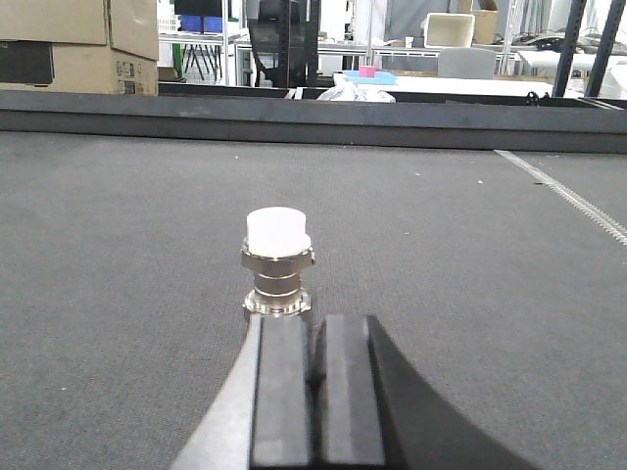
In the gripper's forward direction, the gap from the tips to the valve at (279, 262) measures 196 mm.
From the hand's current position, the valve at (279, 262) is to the left.
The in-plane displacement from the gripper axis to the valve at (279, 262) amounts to 20 mm to the left and 74 mm down.
